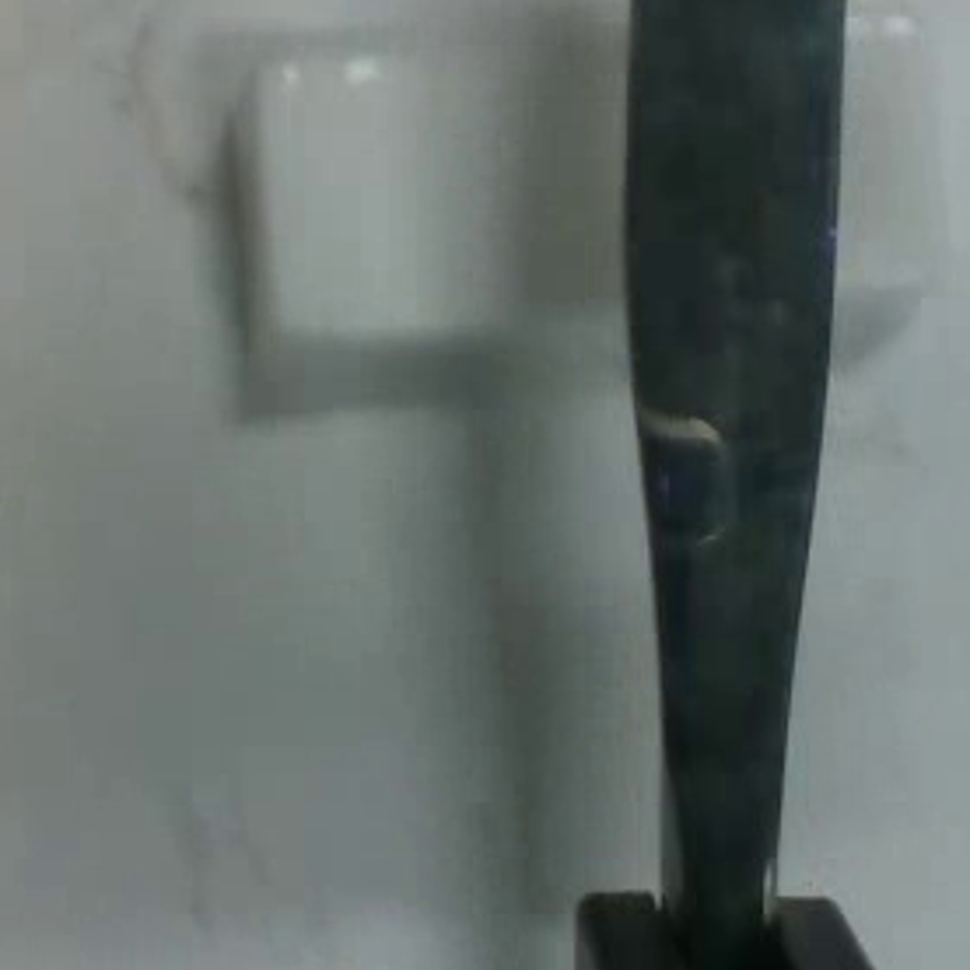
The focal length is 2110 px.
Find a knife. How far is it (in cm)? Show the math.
Pixel: (740, 421)
Opposite edges: (630, 377), (826, 385)
Apparent size = sqrt((826 - 630)^2 + (385 - 377)^2) = 196 px
Real size ≈ 1.5 cm
Depth = focal length * real size / apparent size = 2110 * 1.5 / 196 = 16.1 cm
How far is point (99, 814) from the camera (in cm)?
22.7
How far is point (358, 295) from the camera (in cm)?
21.5
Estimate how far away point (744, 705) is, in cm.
17.0
